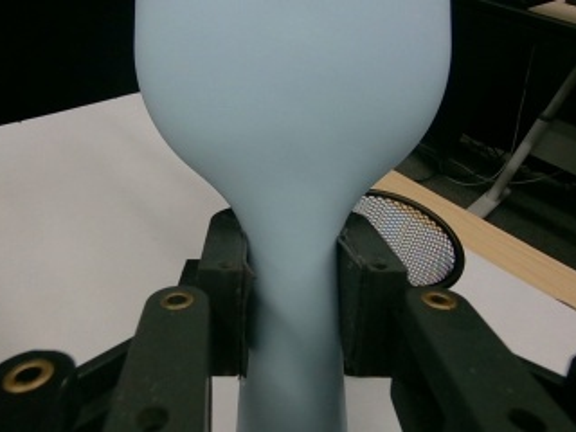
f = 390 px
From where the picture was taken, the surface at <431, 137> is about 178.8 centimetres away.
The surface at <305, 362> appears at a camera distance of 8.3 centimetres.
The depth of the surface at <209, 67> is 6.8 centimetres.
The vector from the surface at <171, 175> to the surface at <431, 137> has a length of 160.1 centimetres.
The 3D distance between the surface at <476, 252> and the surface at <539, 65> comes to 144.4 centimetres.
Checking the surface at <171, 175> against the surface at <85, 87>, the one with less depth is the surface at <171, 175>.
